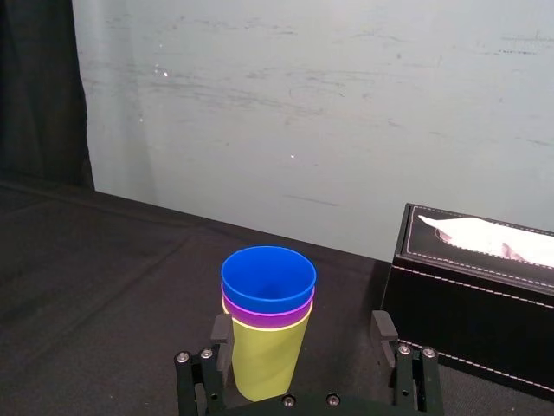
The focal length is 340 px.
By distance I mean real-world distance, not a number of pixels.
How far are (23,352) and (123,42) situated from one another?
0.721m

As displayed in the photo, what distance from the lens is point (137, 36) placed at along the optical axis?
75.5 cm

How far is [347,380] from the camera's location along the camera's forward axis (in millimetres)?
278

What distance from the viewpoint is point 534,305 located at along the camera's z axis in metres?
0.247

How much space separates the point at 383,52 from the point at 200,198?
0.524 meters

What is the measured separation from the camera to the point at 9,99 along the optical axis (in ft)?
2.444

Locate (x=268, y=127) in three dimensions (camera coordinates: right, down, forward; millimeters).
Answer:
(-24, -179, 715)

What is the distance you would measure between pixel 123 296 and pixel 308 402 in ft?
0.952

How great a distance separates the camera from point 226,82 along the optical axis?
714 millimetres

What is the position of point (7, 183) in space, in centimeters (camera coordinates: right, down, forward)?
(-48.7, -5.4, 60.2)

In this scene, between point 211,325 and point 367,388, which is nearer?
point 367,388

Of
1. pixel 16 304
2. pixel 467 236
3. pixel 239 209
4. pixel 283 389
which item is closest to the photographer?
pixel 283 389

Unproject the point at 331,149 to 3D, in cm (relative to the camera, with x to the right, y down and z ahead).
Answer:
(10.3, -12.7, 68.0)

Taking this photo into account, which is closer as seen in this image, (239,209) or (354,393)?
(354,393)

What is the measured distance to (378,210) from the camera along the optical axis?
2.263 feet

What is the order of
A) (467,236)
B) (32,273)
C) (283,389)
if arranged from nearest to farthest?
(283,389), (467,236), (32,273)

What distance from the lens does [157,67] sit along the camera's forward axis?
2.504 ft

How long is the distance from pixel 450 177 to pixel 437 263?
40.7 centimetres

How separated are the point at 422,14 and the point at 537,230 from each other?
412mm

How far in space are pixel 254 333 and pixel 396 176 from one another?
51.9 cm

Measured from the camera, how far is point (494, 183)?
592mm

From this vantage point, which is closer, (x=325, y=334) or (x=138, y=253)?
(x=325, y=334)

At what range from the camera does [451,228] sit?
0.317 m
